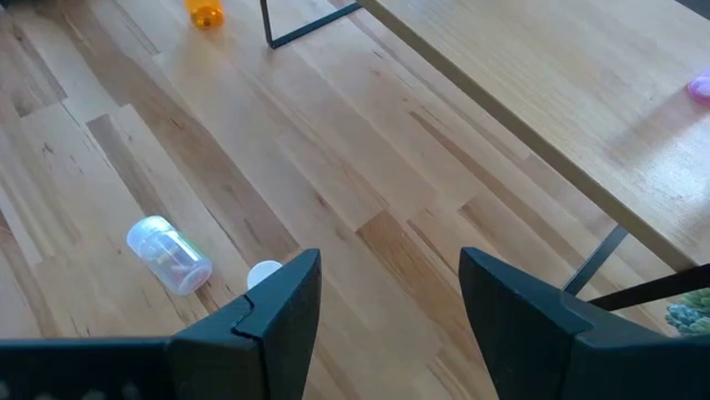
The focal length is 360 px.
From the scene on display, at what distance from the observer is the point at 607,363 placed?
0.170 ft

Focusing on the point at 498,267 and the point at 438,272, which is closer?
the point at 498,267

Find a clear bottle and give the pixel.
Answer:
(169, 256)

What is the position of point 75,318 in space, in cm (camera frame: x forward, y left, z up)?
(26.7, 21.5, -8.8)

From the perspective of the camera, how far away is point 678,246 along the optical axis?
0.570 ft

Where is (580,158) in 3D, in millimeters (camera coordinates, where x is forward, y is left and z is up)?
(195, -119, 23)

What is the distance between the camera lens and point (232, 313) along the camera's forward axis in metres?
0.066

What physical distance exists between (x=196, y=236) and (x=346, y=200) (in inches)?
5.24

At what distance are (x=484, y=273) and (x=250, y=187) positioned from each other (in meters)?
0.278

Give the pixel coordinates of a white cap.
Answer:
(264, 273)

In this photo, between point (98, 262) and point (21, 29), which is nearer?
point (98, 262)

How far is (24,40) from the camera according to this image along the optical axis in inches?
15.07

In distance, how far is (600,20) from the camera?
0.256 metres

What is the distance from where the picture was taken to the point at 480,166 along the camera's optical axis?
36.7 cm

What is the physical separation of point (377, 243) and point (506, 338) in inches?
9.43

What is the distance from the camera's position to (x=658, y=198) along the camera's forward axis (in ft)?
0.613

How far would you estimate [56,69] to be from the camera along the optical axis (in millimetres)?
370

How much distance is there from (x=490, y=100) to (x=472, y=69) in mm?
23
